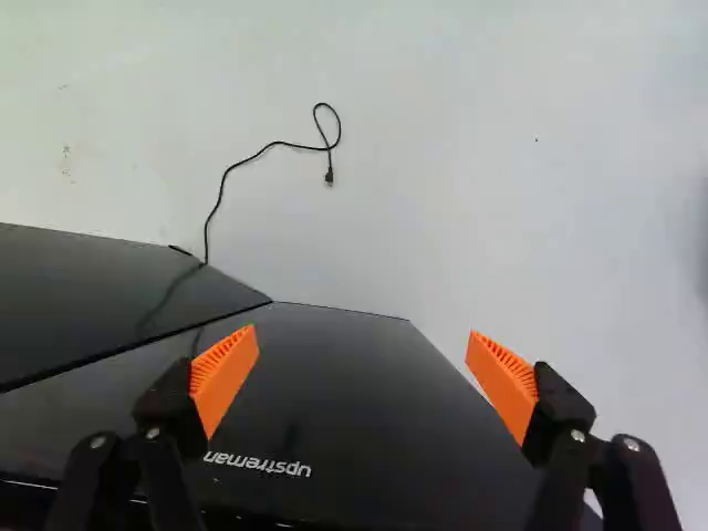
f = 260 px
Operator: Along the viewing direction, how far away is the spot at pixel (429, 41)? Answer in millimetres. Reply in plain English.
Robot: The spot at pixel (429, 41) is at a depth of 917 millimetres.
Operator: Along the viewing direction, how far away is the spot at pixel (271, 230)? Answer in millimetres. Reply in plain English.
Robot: The spot at pixel (271, 230) is at a depth of 937 millimetres.
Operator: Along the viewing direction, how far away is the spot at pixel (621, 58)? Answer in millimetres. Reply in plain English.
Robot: The spot at pixel (621, 58) is at a depth of 915 millimetres.
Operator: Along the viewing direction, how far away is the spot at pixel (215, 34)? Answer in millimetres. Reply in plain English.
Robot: The spot at pixel (215, 34) is at a depth of 916 millimetres.
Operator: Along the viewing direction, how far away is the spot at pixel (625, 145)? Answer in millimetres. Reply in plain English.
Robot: The spot at pixel (625, 145) is at a depth of 931 millimetres.
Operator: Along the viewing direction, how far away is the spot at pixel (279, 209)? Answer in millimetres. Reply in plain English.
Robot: The spot at pixel (279, 209) is at a depth of 936 millimetres.
